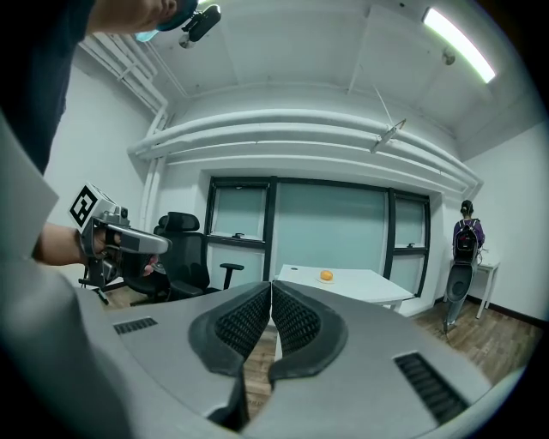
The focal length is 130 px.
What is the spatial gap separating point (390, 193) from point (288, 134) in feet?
5.399

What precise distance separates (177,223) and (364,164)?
208.0 cm

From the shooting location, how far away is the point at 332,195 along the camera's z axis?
168.2cm

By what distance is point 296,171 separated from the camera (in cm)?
148.9

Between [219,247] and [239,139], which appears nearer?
[239,139]

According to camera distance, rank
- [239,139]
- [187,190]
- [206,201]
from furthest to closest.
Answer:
1. [206,201]
2. [187,190]
3. [239,139]

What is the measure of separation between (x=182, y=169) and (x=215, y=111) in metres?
1.001

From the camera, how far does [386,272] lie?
1424 millimetres

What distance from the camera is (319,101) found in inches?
53.87

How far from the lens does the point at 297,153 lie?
1.421m

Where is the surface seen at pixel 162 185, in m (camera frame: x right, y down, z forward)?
(-1.712, -0.476, 1.612)

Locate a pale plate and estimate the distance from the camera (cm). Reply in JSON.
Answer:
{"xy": [326, 281], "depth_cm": 87.6}

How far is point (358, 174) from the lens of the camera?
1325 mm

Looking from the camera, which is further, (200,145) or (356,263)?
(356,263)

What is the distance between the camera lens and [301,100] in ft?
4.570

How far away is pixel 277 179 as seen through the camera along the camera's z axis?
1712 mm

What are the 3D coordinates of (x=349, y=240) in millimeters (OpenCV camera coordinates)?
(1030, 327, 1608)

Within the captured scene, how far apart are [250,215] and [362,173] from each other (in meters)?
1.517
